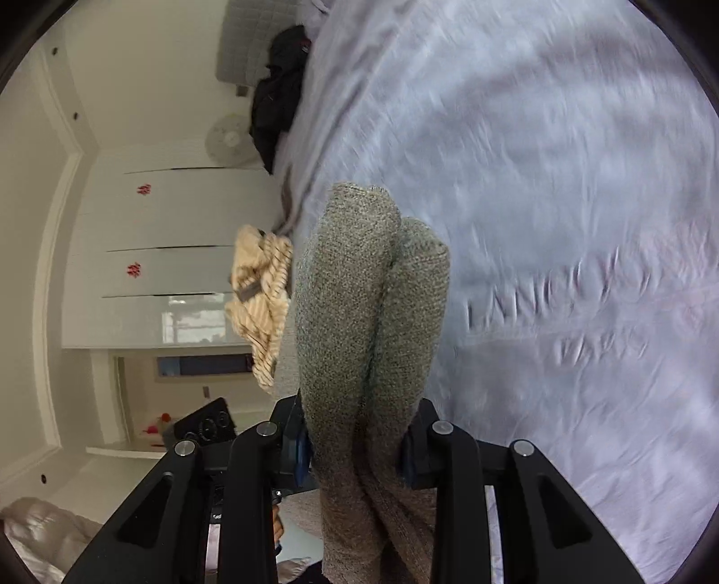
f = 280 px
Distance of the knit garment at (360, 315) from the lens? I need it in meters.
0.071 meters
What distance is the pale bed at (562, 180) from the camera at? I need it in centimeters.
10.0 centimeters
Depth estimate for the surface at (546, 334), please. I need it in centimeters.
11.3 centimeters
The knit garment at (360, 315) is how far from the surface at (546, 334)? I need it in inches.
4.1 inches
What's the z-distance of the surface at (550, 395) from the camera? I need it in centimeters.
10.8 centimeters
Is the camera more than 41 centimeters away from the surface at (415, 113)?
no
